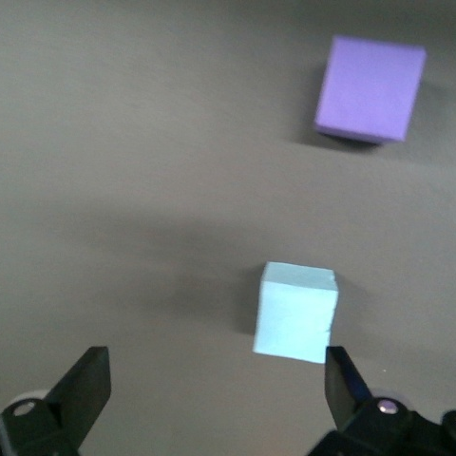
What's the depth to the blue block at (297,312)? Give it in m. 0.289
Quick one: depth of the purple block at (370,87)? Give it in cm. 25.5
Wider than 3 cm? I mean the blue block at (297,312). Yes.
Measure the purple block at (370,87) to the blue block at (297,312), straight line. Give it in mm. 173
